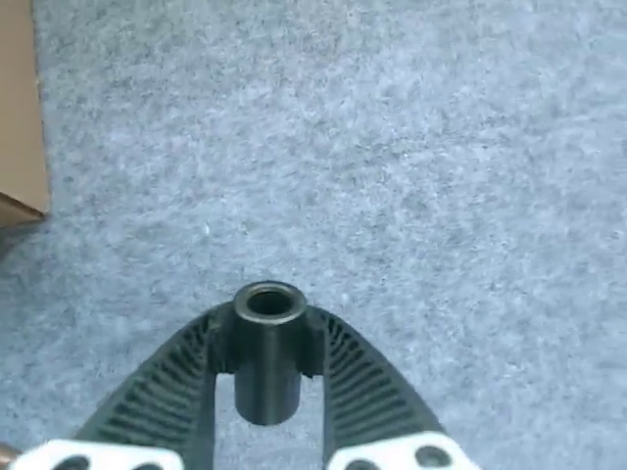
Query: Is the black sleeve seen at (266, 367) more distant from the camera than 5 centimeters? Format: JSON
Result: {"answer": true}
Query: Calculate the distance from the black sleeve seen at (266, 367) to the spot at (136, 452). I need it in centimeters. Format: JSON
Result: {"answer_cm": 4}
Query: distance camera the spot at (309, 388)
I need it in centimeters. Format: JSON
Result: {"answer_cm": 17}
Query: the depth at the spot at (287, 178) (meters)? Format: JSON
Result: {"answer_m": 0.19}
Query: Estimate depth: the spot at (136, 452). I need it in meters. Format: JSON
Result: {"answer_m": 0.07}
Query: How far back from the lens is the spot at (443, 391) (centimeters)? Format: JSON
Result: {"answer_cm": 16}
